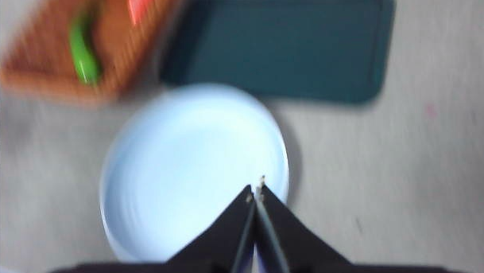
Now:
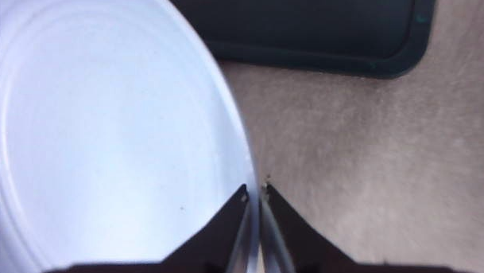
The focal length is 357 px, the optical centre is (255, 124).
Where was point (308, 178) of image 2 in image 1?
[304, 174]
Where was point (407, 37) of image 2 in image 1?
[369, 84]
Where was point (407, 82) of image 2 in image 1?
[370, 111]
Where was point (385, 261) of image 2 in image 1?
[359, 230]
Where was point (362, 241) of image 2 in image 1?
[342, 216]
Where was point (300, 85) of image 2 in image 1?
[300, 114]
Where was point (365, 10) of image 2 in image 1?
[342, 69]
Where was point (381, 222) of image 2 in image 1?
[356, 202]
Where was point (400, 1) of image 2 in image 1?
[363, 65]
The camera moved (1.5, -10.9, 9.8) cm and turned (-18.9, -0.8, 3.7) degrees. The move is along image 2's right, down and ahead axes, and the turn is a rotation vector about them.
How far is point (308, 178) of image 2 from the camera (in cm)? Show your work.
Match in image 1: (304, 174)
Lens distortion: small
Corrected for the turn = (304, 174) rotated by (18.9, 0.8, -3.7) degrees = (309, 52)
Disparity in y = 52 - 178 = -126 px
Pixels from centre = 52 - 124 = -72 px
Depth = (focal length × move down - pixels from centre × move ahead) / disparity = (357 × (-10.9) - (-72) × 9.8) / (-126) = (-3891.3 - (-705.6)) / (-126) = -3185.7 / (-126) = 25.3 cm
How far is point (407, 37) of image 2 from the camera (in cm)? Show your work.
Match in image 1: (369, 84)
Lens distortion: small
Corrected for the turn = (369, 84) rotated by (18.9, 0.8, -3.7) degrees = (379, -54)
Disparity in y = -54 - 37 = -91 px
Pixels from centre = -54 - 124 = -178 px
Depth = (focal length × move down - pixels from centre × move ahead) / disparity = (357 × (-10.9) - (-178) × 9.8) / (-91) = (-3891.3 - (-1744.4)) / (-91) = -2146.9 / (-91) = 23.6 cm
